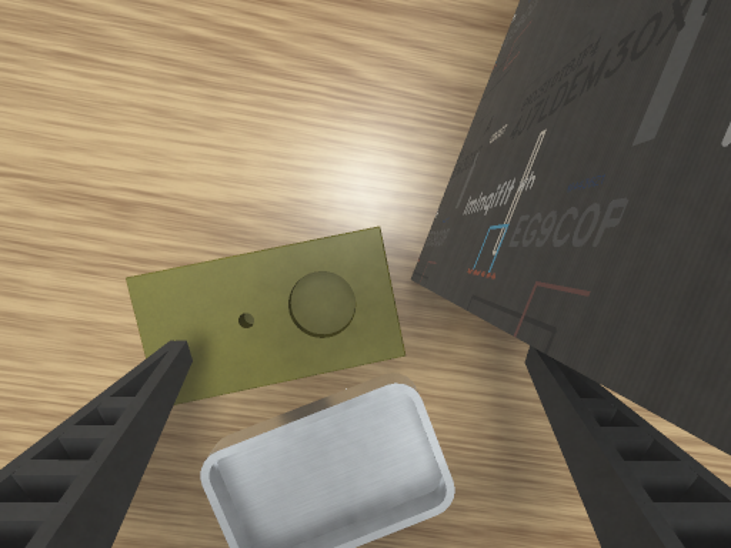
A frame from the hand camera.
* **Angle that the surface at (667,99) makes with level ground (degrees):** 90
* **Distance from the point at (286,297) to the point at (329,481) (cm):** 7
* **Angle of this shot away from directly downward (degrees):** 5
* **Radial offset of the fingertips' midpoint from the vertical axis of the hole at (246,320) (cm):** 4
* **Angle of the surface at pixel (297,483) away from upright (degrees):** 90
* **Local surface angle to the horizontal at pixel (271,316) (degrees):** 0
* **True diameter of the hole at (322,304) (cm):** 2
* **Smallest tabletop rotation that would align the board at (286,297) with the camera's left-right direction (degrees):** 12
